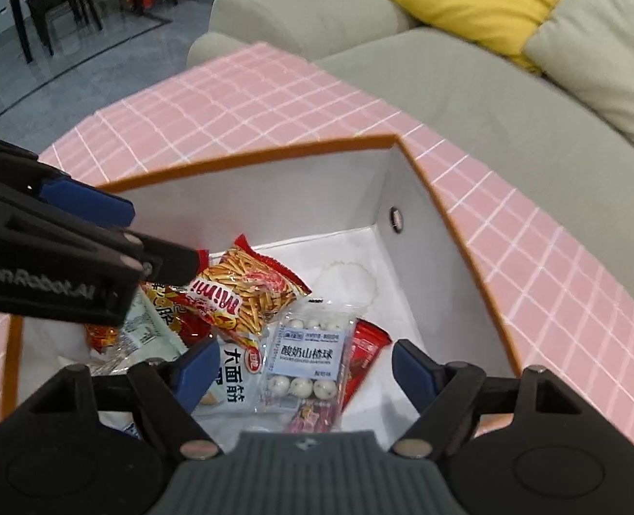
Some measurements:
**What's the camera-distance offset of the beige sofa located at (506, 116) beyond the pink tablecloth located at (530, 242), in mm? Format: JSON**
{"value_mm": 121}

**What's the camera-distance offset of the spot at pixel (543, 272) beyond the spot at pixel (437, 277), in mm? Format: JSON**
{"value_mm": 85}

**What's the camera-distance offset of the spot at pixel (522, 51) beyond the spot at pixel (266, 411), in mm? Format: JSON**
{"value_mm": 296}

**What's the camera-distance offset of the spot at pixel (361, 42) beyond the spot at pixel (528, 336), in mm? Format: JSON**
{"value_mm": 343}

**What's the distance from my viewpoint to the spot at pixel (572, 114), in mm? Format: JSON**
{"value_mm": 485}

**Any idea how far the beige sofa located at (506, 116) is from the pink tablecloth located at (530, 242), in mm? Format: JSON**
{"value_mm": 238}

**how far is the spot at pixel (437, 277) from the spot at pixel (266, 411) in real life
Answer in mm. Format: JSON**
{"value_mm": 154}

